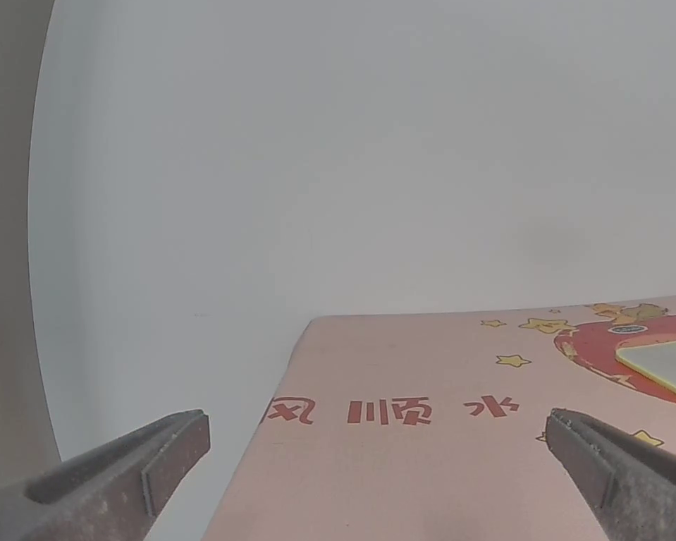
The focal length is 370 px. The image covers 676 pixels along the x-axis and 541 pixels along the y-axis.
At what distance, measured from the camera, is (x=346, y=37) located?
22.45 inches

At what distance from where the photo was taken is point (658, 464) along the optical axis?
2.22 inches

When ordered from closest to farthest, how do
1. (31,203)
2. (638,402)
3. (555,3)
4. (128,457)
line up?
(128,457) → (638,402) → (555,3) → (31,203)

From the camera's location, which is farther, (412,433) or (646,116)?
(646,116)

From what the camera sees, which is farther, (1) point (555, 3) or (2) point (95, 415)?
(2) point (95, 415)

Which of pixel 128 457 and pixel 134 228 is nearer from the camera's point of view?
pixel 128 457

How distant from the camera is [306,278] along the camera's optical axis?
61.4 cm

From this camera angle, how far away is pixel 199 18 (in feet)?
1.888

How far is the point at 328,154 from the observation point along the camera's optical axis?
1.946 feet

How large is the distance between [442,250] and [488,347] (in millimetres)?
221

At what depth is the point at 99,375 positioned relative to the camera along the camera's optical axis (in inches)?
25.62

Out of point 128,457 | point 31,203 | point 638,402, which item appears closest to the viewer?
point 128,457

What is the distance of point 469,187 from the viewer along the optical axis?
0.587 meters

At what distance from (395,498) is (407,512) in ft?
0.042

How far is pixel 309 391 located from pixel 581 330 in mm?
380

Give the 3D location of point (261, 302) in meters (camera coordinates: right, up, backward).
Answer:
(-0.130, -0.055, -0.620)

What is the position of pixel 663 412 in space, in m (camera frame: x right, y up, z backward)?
(0.249, -0.117, -0.215)

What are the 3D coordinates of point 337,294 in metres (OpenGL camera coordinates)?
(-0.001, -0.040, -0.614)

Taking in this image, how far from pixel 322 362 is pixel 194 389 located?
36.1cm

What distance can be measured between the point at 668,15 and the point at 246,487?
3.580 feet

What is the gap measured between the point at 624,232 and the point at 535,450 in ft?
1.933

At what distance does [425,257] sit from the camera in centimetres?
60.2

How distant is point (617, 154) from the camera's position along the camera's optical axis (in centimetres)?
56.5
